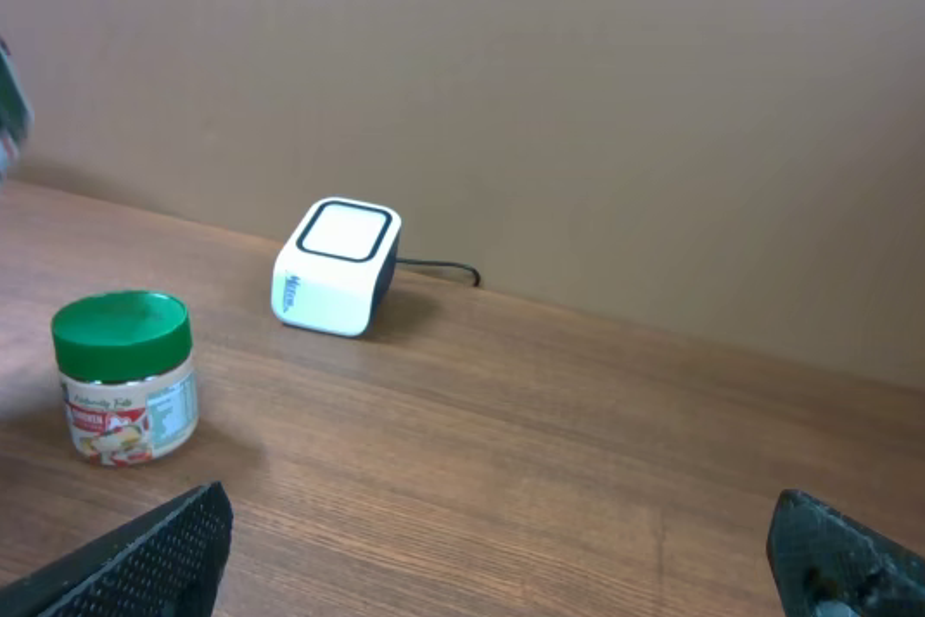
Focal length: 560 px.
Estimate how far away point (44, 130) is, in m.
0.672
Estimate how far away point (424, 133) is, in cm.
58.8
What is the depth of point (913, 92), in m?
0.490
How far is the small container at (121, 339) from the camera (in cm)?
32.4
